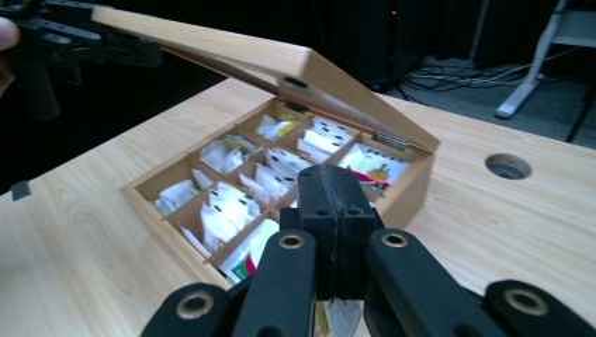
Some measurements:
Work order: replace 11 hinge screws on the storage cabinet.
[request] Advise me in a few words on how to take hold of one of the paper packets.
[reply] Pinch its top edge gently.
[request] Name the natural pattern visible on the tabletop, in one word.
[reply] Grain
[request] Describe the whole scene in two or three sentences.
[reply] A wooden box with a hinged lid sits open on a light wooden table, its compartments holding small packets. A black gripper is in the foreground, and another black device is near a hand at the upper left. The background is dark, with cables on the floor and a pale desk leg at the upper right.
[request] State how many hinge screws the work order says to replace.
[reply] The work order says to replace 11 hinge screws.
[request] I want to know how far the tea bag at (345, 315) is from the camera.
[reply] 8.6 centimeters
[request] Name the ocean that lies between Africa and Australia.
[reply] The Indian Ocean lies between Africa and Australia.
